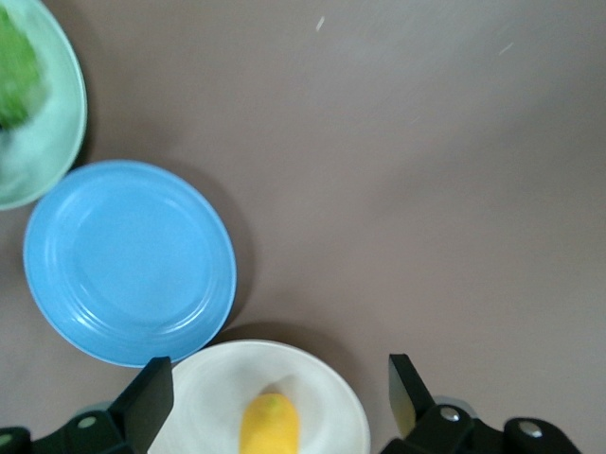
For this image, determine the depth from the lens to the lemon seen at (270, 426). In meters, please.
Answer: 0.322 meters
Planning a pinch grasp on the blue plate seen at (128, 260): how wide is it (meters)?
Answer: 0.193 meters
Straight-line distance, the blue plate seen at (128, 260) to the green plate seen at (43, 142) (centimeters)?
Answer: 12.9 centimeters
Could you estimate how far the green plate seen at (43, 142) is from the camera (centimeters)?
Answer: 32.5 centimeters
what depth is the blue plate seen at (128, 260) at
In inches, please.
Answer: 13.7 inches
